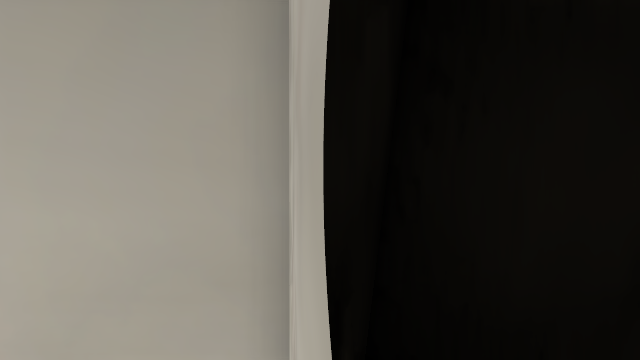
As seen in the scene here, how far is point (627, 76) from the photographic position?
6.6cm

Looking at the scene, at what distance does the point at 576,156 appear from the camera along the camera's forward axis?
77 mm

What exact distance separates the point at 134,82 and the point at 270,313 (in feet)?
0.715

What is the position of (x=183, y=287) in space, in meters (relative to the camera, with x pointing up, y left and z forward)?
(-0.093, 0.118, 0.233)

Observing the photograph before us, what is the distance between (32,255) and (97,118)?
125mm

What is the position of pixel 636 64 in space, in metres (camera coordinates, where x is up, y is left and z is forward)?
(0.027, -0.075, 0.064)

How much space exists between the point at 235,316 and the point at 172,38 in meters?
0.231

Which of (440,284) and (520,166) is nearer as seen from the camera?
(520,166)

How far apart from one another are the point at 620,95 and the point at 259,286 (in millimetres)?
247

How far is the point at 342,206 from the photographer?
0.226 meters

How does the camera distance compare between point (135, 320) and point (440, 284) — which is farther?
point (135, 320)

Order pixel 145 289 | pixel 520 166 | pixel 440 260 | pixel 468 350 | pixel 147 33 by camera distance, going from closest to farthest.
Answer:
pixel 520 166
pixel 468 350
pixel 440 260
pixel 147 33
pixel 145 289

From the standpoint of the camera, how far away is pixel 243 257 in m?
0.230

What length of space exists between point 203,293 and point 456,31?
26.3 cm

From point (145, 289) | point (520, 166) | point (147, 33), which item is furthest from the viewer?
point (145, 289)

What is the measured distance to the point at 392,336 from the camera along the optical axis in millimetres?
212

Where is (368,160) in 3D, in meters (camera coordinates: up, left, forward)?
(0.016, -0.039, 0.215)

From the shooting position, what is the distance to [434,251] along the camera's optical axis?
152 mm

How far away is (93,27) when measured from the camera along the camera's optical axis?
0.543ft

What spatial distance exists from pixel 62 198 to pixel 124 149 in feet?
0.199

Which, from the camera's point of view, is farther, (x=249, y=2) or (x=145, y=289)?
(x=145, y=289)

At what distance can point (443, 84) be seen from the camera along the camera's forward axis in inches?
5.59

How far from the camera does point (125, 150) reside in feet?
0.626
